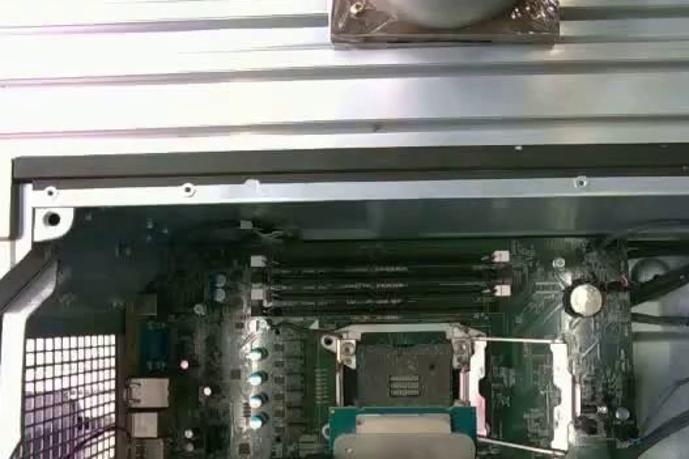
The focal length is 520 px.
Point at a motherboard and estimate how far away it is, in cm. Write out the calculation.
Location: (262, 332)
Opposite edges: (128, 380), (633, 383)
Size in pixels = √((633 - 128)² + (383 - 380)²) = 505 px
Physical size ≈ 30.1 cm
Depth = focal length × physical size / size in pixels = 520 × 30.1 / 505 = 31.0 cm
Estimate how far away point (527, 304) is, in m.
0.325
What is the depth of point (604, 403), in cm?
32.0
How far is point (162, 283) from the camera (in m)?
0.330
